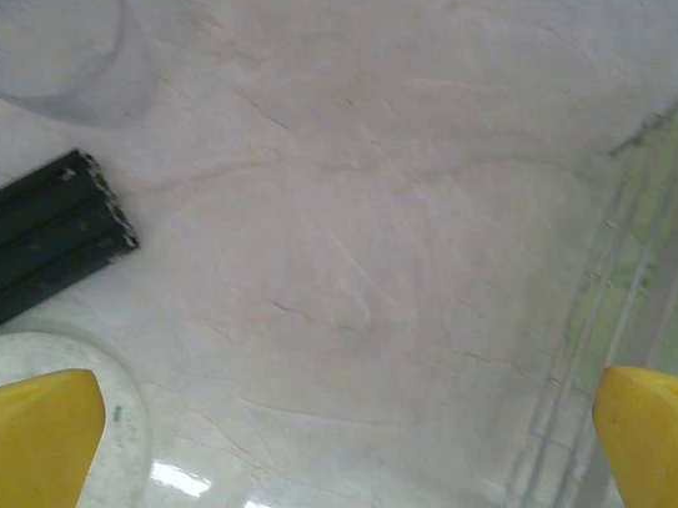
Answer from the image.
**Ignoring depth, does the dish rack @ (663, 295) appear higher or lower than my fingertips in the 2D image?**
Higher.

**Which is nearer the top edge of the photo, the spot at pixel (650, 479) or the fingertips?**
The fingertips.

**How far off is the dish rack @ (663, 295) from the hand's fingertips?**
About 5.5 inches.

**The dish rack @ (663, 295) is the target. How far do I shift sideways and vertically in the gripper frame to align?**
Right: 4.5 inches; down: 1.2 inches.

